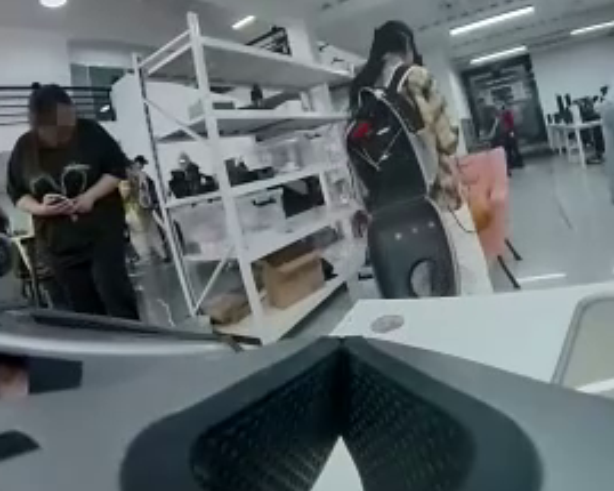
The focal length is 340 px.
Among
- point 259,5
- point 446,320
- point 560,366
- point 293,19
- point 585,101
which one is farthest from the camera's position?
point 585,101

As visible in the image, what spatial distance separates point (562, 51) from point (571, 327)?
5988 millimetres

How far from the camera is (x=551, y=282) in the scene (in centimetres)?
189.3

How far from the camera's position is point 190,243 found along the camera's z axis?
7.179 ft

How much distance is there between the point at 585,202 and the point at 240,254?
11.235 feet

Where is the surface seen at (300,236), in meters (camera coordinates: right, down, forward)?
(-0.045, -0.057, 2.241)

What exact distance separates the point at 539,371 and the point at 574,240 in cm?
262.7

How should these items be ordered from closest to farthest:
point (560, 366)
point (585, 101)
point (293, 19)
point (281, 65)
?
point (560, 366), point (281, 65), point (293, 19), point (585, 101)

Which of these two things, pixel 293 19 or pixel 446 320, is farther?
pixel 293 19

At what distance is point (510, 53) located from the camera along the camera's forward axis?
4.225 meters

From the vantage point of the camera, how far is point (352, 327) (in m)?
0.602

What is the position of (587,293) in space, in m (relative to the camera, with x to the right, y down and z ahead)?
(0.422, 0.094, 0.439)

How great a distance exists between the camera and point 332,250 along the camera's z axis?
10.584 ft

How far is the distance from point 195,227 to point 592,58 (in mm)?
6057

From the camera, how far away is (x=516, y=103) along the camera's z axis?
4458 mm

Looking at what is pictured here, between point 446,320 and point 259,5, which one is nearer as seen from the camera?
point 446,320

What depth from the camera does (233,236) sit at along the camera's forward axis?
1813 millimetres

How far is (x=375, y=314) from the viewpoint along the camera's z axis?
627 mm

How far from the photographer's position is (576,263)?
6.452 feet

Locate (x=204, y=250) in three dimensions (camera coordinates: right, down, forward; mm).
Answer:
(-629, 38, 2127)

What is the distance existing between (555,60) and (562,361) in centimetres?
597.6

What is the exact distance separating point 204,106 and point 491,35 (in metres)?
4.938

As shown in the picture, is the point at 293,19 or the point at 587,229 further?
the point at 293,19
